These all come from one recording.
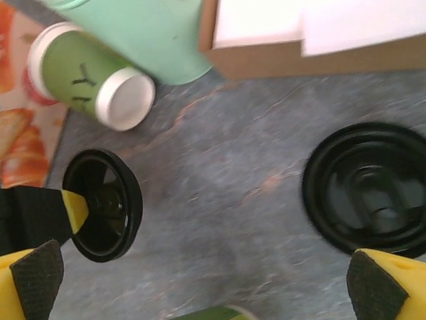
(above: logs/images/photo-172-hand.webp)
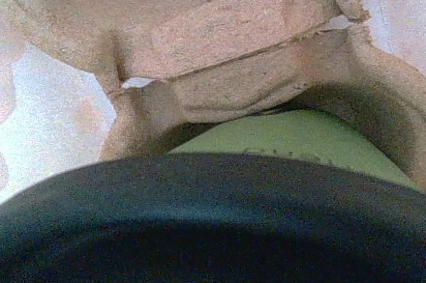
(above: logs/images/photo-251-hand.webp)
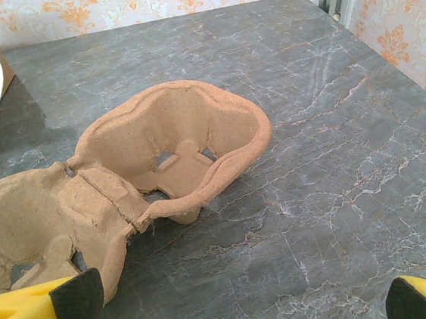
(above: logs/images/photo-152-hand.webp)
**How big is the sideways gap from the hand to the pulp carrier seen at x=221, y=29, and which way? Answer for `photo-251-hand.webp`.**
0.6 cm left, roughly.

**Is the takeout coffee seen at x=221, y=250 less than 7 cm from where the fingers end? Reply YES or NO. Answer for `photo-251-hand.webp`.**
YES

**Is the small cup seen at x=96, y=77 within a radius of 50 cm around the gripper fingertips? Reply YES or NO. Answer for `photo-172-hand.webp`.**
YES

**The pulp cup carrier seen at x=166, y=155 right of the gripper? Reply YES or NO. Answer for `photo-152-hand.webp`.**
NO

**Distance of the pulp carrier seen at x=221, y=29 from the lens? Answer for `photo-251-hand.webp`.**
9.4 cm.

